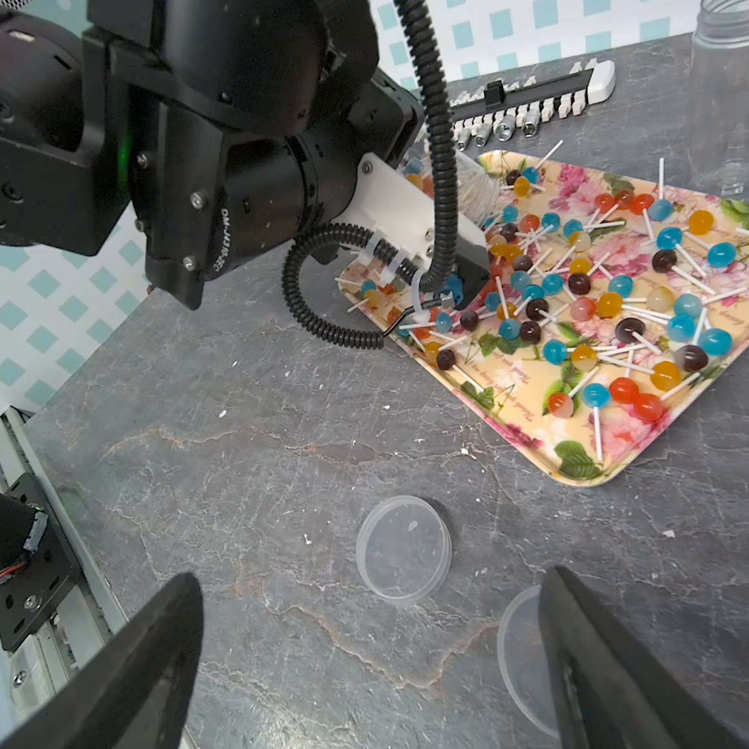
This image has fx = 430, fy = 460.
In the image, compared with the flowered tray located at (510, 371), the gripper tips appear lower.
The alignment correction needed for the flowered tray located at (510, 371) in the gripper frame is 0.097 metres to the right and 0.050 metres down.
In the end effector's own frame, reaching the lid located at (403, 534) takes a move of 0.021 metres to the right, 0.117 metres down and 0.128 metres forward.
